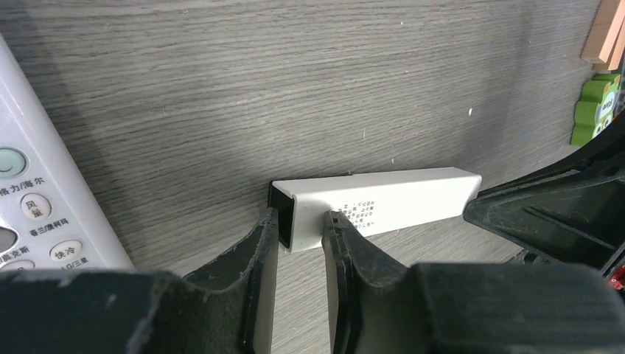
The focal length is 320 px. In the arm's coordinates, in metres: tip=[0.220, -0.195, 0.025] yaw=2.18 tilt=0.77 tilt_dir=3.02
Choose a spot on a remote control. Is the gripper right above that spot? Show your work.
Remote control: pixel (57, 234)
Where the gripper would land: (305, 217)
Gap right in the image ≈ -0.089 m
Gap up in the image ≈ 0.019 m (measured parallel to the ground, though from here the point appears below the landing spot)
Image right, in the arm's axes = (cos(yaw), sin(yaw)) = (cos(2.18), sin(2.18)) = (-0.572, 0.820)
Image up, in the arm's axes = (-sin(yaw), cos(yaw)) = (-0.820, -0.572)
Move = gap right × image right + gap up × image up = -0.089 × (-0.572, 0.820) + 0.019 × (-0.820, -0.572) = (0.035, -0.084) m
New position = tip + move = (0.220, -0.195) + (0.035, -0.084) = (0.255, -0.279) m
Distance to move = √(0.035² + (-0.084)²) = 0.091 m
Lined up (within 0.02 m)? 0.091 ≥ 0.02, so no
